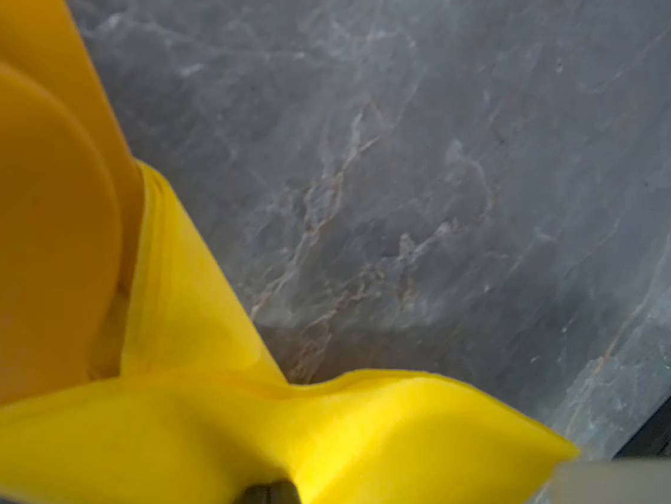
**Please give distance of the point at (597, 144) from the point at (359, 298). I need it in cm.**
Measured in 3D, the distance from the point at (597, 144) to the point at (359, 298) is 10.1 cm.

**Along the viewing direction, how far away is the point at (592, 229)? I need it in cm.**
In camera coordinates, the point at (592, 229) has a depth of 16.7 cm.

**Which has the larger distance to the camera, the point at (359, 298) or the point at (654, 426)?**
In this photo, of the point at (359, 298) and the point at (654, 426), the more distant one is the point at (654, 426).

**How much distance lies between the point at (328, 144) and the point at (654, 426), point to point? I need it in cm.**
The vector from the point at (328, 144) to the point at (654, 426) has a length of 30.0 cm.

**I'd like to know the distance between the point at (660, 162) and the point at (592, 229). I need it in cm.**
The direct distance between the point at (660, 162) and the point at (592, 229) works out to 4.4 cm.

**Would the point at (328, 144) be more than 20 cm from the camera in this shot? Answer yes or no.**
no

**Which of the point at (660, 162) and the point at (597, 144) is at the front, depth-wise?**
Of the point at (660, 162) and the point at (597, 144), the lower depth value goes to the point at (597, 144).

